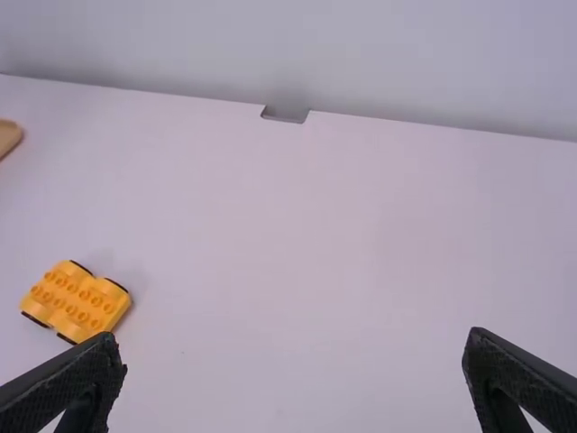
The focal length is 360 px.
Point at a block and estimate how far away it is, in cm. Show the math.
Pixel: (78, 304)
Endpoints: (57, 334), (92, 275)
Span in the image = √((92 − 57)² + (334 − 275)²) = 69 px
True span ≈ 5.8 cm
Distance from the camera = focal length × true span ÷ span in the image = 360 × 5.8 ÷ 69 = 30.3 cm
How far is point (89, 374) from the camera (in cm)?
8.2
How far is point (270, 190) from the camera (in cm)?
40.6
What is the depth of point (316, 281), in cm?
33.1
